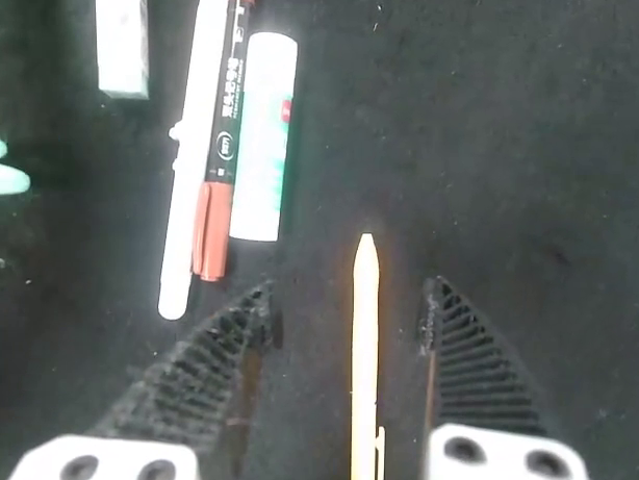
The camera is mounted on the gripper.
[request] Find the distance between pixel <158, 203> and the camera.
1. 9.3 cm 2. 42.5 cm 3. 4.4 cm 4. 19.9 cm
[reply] 4. 19.9 cm
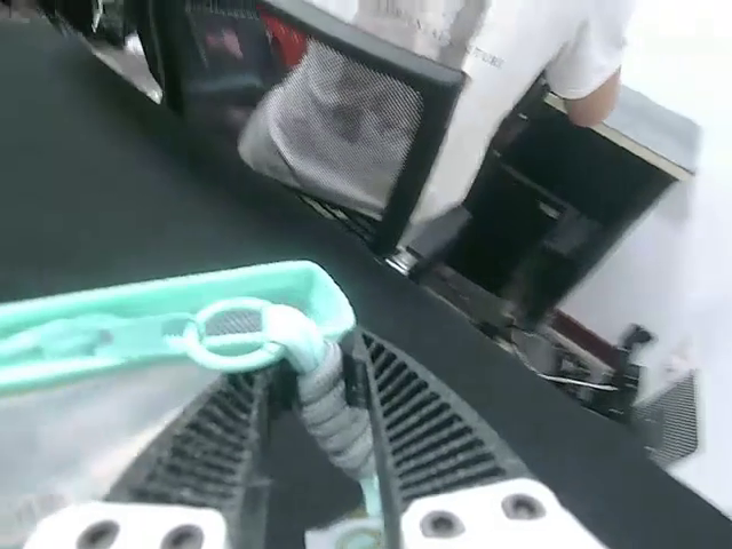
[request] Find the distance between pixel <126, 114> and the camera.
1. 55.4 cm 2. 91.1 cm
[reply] 1. 55.4 cm
